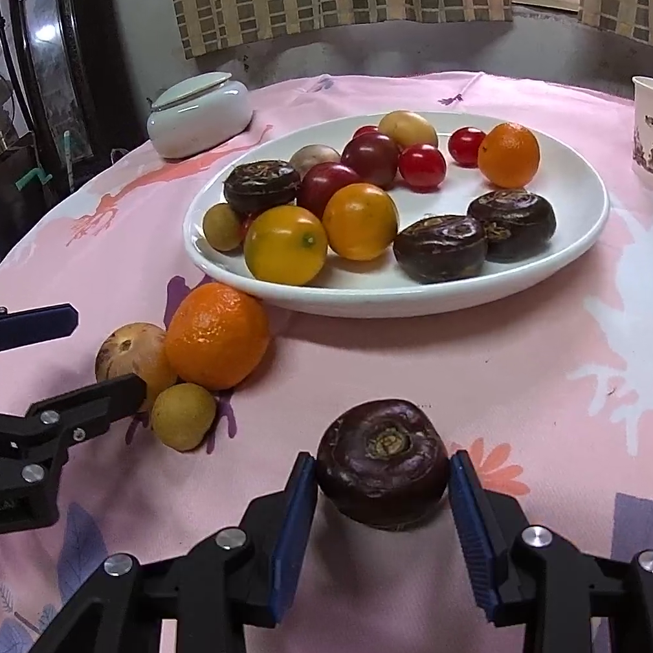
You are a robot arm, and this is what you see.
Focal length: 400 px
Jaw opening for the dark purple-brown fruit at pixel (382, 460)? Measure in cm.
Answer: 3.8 centimetres.
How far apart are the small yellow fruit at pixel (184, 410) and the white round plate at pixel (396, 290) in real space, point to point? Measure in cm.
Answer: 9.3 centimetres.
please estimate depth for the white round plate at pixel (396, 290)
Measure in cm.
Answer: 13.8 centimetres.
